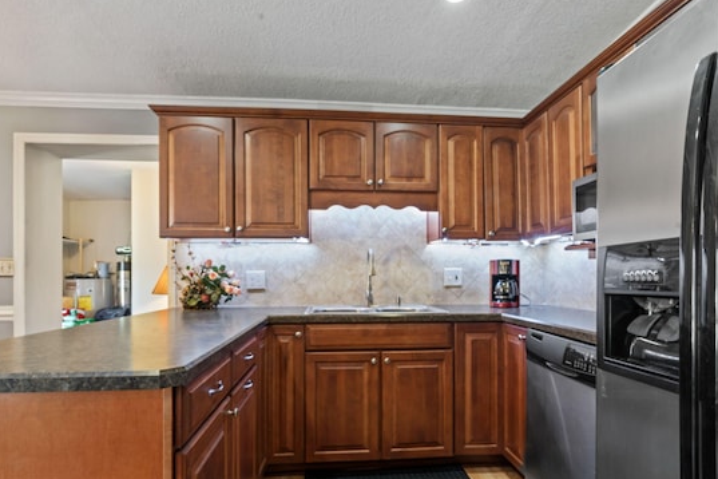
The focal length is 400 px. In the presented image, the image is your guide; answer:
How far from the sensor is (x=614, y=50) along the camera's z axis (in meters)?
1.77

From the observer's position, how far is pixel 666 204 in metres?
0.88

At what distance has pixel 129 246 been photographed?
7.25 m

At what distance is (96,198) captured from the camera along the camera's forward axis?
7.29m

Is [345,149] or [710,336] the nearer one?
[710,336]

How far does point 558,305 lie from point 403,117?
5.37 feet

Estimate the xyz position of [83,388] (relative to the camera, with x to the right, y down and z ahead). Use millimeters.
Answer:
(-584, 318, 863)

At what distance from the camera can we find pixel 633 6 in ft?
6.08

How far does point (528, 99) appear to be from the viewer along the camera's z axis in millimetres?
2858

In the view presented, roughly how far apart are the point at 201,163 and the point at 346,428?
1.79m

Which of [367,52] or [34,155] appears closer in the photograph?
[367,52]

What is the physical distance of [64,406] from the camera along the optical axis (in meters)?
0.87

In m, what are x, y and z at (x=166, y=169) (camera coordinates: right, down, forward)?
(-1.17, -0.42, 2.51)

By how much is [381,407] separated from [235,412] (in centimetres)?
102

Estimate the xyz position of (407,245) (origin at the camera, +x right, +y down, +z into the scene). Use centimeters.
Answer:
(36, 5, 296)

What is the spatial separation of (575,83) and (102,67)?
2649 millimetres

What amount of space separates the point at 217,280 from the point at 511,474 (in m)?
2.11

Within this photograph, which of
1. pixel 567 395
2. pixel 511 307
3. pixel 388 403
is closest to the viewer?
pixel 567 395

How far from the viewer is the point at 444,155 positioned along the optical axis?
2.65 m

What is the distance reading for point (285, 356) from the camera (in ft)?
7.30

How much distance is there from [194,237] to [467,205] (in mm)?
1737

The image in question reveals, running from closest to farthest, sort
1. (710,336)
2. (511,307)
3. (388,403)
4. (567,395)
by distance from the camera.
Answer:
1. (710,336)
2. (567,395)
3. (388,403)
4. (511,307)

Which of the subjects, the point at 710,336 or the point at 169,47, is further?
the point at 169,47
